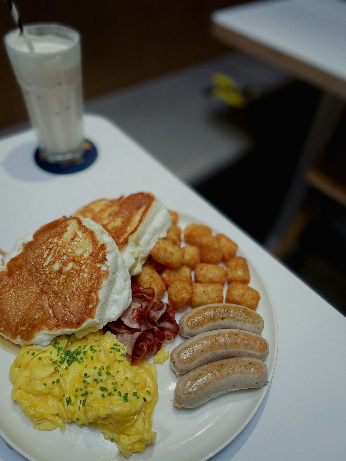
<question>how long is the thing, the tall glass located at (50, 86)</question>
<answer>17.0 centimeters.</answer>
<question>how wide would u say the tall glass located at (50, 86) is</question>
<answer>7.2 centimeters.</answer>
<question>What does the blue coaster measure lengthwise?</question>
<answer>7.9 centimeters.</answer>
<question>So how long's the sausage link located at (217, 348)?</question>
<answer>8.5 centimeters.</answer>
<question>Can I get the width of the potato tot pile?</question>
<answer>11.6 centimeters.</answer>
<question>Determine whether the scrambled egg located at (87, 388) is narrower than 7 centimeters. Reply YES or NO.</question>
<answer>NO.</answer>
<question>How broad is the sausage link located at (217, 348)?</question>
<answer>2.5 centimeters.</answer>
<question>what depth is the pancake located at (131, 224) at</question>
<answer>47.0 centimeters.</answer>
